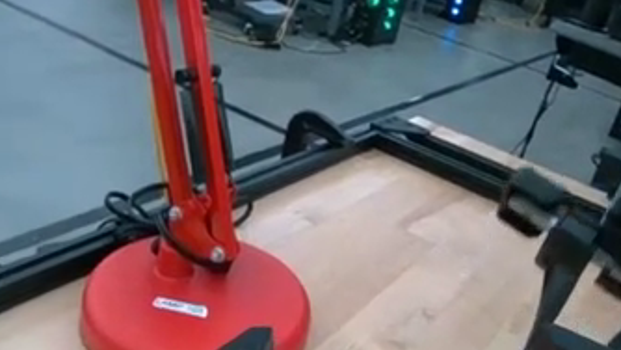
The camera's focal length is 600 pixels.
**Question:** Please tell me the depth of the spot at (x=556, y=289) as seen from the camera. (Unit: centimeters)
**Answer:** Around 34.9 cm.

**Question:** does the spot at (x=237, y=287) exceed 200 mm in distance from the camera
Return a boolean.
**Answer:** True

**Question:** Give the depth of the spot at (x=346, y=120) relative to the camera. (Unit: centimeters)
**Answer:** Around 336.2 cm.

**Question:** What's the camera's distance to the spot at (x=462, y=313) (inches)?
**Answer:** Around 18.5 in.

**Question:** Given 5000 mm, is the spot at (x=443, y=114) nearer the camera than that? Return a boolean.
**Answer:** True

